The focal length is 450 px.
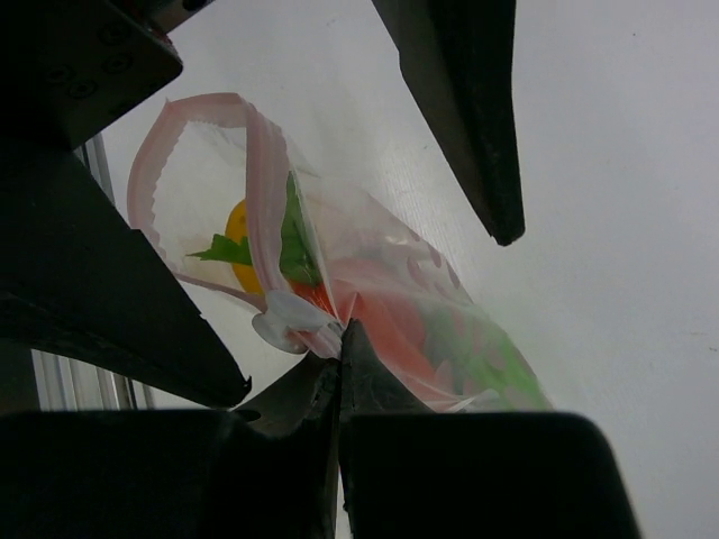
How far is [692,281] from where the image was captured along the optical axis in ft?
1.227

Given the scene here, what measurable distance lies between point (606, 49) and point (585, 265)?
211 millimetres

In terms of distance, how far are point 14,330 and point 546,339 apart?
1.261 ft

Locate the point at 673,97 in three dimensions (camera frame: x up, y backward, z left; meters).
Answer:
(0.161, -0.402, -0.286)

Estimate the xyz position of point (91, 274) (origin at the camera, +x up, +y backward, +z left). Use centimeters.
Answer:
(0.0, -9.1, 5.6)

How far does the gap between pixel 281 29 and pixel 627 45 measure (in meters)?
0.352

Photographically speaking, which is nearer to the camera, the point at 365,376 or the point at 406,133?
the point at 365,376

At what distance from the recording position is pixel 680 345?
368mm

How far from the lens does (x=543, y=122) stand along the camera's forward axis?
418mm

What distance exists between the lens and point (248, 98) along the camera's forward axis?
0.479m

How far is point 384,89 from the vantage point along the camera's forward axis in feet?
1.485

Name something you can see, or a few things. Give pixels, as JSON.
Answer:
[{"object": "pale pink zipper", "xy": [264, 157]}]

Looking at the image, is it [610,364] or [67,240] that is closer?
[67,240]

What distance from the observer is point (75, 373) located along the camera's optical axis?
463mm

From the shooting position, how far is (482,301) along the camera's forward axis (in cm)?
40.2

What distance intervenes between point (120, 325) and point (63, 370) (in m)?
0.469

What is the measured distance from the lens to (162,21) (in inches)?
4.06

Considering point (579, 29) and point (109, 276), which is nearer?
point (109, 276)
